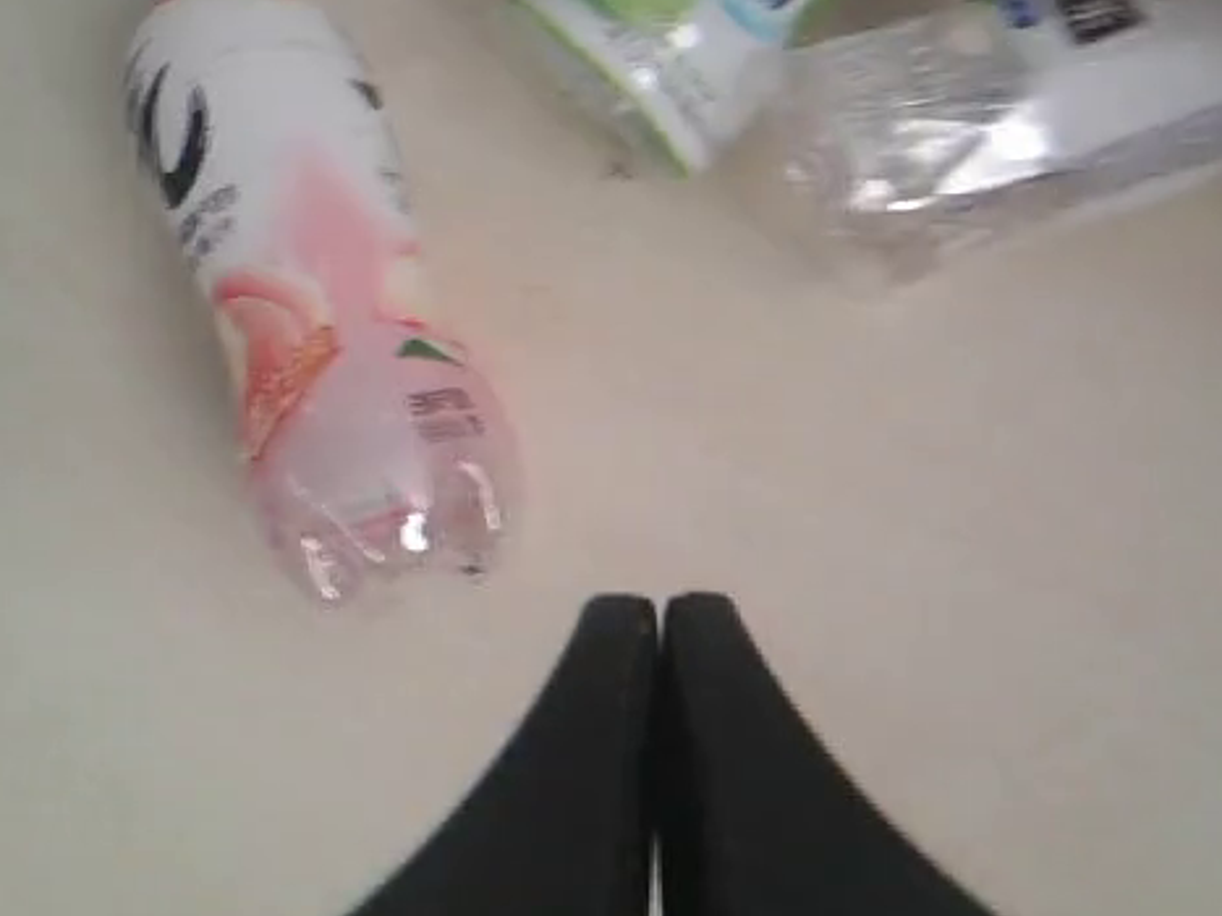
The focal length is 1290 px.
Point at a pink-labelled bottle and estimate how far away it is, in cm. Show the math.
Location: (380, 467)
Opposite edges: (200, 286), (406, 209)
Size in pixels = √((406 - 200)² + (286 - 209)²) = 220 px
True size ≈ 5.6 cm
Distance from the camera = focal length · true size / size in pixels = 1290 · 5.6 / 220 = 32.8 cm
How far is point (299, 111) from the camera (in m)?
0.341
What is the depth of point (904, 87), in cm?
30.3
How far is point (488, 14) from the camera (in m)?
0.411
